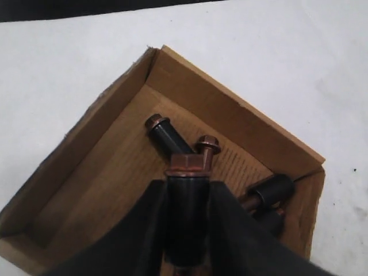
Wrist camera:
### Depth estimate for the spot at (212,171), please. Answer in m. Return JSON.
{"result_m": 0.215}

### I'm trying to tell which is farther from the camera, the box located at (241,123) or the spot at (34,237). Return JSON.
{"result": "box located at (241,123)"}

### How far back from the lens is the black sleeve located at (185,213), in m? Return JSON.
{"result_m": 0.105}

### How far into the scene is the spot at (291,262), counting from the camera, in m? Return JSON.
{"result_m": 0.065}

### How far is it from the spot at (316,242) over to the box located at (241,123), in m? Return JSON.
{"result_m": 0.112}

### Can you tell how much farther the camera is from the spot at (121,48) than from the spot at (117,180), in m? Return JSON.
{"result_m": 0.043}

